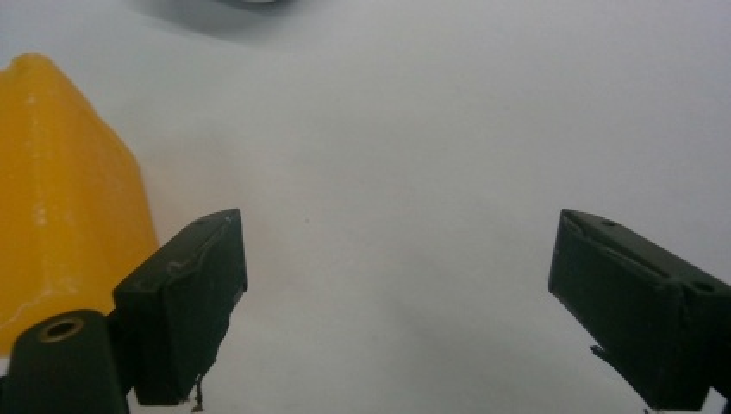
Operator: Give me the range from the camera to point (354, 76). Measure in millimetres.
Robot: 218 millimetres.
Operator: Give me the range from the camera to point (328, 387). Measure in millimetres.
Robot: 135 millimetres.
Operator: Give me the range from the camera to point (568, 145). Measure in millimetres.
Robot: 183 millimetres.
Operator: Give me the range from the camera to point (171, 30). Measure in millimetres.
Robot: 250 millimetres.
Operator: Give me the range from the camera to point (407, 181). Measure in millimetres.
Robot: 178 millimetres.
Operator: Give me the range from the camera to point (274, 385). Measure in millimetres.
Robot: 136 millimetres.
